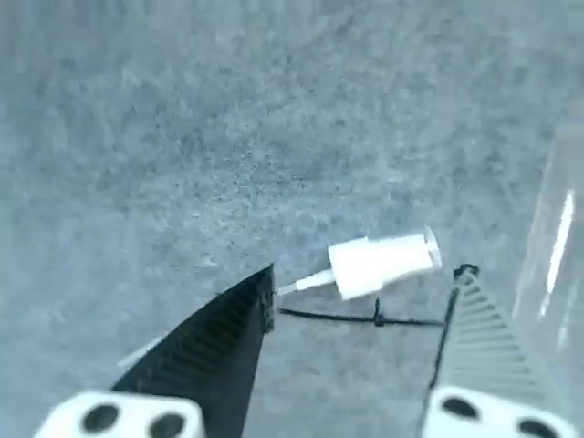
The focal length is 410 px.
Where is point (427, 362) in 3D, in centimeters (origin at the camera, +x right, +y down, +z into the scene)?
(6.3, 6.7, 19.1)

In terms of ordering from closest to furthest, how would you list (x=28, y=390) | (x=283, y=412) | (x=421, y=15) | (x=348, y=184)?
(x=421, y=15), (x=348, y=184), (x=283, y=412), (x=28, y=390)

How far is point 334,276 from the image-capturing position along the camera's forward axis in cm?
18.3

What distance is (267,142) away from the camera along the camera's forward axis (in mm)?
168

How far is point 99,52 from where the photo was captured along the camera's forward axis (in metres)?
0.166

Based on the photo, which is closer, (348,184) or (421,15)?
(421,15)

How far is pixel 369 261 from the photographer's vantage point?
0.178 meters

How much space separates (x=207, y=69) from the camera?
0.162 metres

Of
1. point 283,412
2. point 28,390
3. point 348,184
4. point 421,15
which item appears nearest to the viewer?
point 421,15

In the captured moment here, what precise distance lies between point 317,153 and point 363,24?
5.0 cm

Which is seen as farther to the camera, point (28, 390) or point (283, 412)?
point (28, 390)

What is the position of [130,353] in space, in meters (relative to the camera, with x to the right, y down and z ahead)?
(-0.085, 0.072, 0.218)

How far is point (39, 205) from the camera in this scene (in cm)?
19.5

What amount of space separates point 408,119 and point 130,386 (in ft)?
0.419

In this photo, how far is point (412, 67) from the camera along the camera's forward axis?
15.0 centimetres

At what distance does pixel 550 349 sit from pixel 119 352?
0.682 feet

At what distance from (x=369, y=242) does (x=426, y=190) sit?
1.25 inches

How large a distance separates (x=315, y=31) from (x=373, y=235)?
8.3 centimetres

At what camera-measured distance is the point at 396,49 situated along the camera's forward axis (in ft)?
0.489

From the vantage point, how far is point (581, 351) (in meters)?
0.177

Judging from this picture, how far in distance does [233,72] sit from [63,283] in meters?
0.138

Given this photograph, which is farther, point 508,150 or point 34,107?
point 34,107

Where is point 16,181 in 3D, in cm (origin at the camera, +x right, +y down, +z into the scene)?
(-12.8, -1.7, 19.3)
